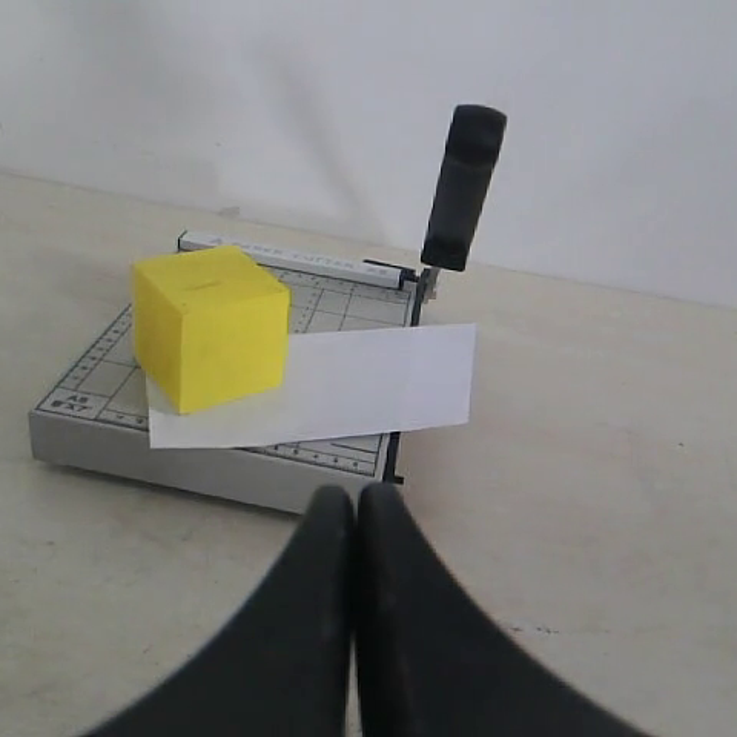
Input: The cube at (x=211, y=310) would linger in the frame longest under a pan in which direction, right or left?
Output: Left.
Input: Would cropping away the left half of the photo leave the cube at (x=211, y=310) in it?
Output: No.
